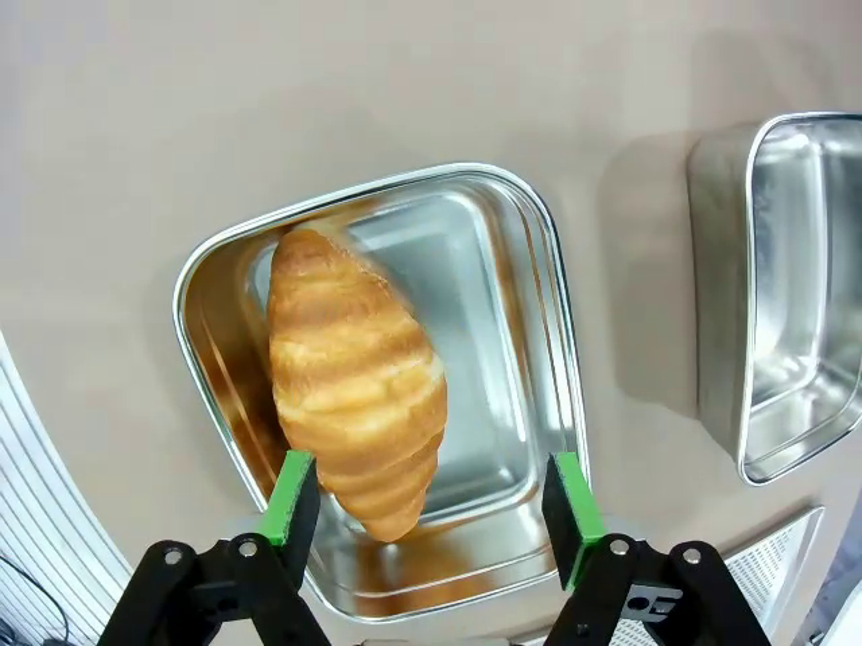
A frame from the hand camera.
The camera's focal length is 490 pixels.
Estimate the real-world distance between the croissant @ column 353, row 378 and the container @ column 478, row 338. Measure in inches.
2.6

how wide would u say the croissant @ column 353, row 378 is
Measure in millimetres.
67

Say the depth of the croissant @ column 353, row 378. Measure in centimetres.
17.3

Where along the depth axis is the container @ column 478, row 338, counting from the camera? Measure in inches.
8.5

